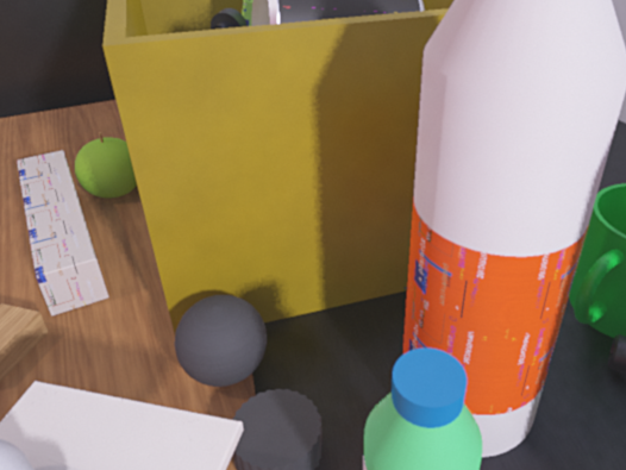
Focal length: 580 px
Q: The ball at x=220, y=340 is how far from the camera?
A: The estimated depth of the ball at x=220, y=340 from the camera is 36.7cm.
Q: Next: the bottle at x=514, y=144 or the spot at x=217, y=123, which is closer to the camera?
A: Of the bottle at x=514, y=144 and the spot at x=217, y=123, nearest the camera position is the bottle at x=514, y=144.
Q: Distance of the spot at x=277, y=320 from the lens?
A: The camera's distance to the spot at x=277, y=320 comes out to 45.0cm.
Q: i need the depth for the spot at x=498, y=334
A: The range from the camera to the spot at x=498, y=334 is 28.6cm.
